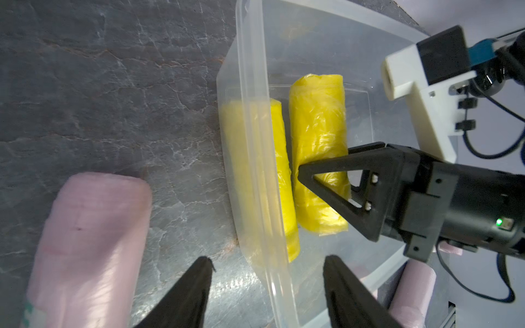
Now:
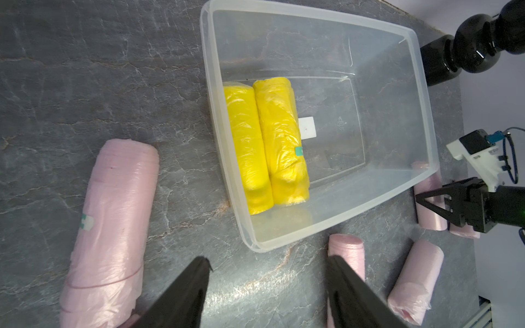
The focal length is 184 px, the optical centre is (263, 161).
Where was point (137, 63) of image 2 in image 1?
[119, 52]
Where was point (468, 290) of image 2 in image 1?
[442, 299]
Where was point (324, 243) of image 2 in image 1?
hidden
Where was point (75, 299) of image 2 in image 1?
out of view
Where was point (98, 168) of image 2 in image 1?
[55, 227]
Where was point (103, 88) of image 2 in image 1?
[64, 86]
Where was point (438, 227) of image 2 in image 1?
hidden
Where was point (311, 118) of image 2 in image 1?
hidden
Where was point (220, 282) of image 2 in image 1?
out of view
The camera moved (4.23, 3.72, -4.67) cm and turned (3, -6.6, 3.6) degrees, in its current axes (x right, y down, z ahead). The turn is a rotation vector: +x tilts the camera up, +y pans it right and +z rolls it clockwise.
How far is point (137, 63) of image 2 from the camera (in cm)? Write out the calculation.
Match in image 1: (119, 52)
Lens distortion: small, but non-square pixels can throw off triangulation
Depth ≈ 19.7 cm
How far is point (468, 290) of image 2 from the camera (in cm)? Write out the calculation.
Match in image 1: (442, 299)
Lens distortion: small, but non-square pixels can throw off triangulation
Depth ≈ 47.6 cm
